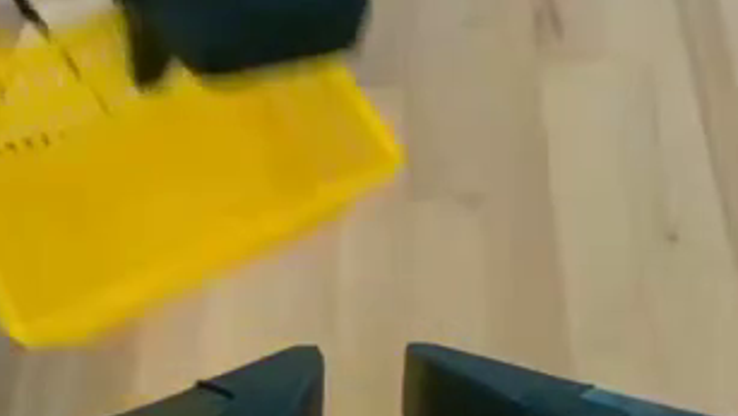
Prompt: Point [736, 200] vs point [272, 27]: is the first one nearer the camera? Yes or no?
Response: No.

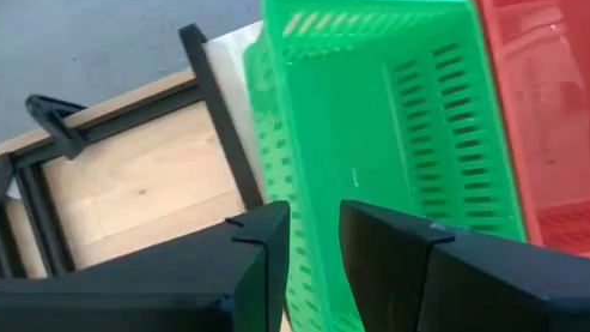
Prompt: Point [96, 112] vs point [172, 44]: is the first one nearer the camera? Yes or no?
Response: Yes.

